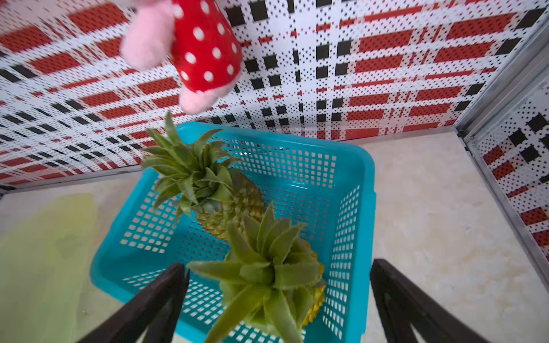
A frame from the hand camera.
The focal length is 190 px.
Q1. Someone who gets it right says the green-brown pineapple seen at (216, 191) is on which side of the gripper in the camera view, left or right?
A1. Left

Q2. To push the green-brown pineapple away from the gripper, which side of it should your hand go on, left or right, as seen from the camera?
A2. Right

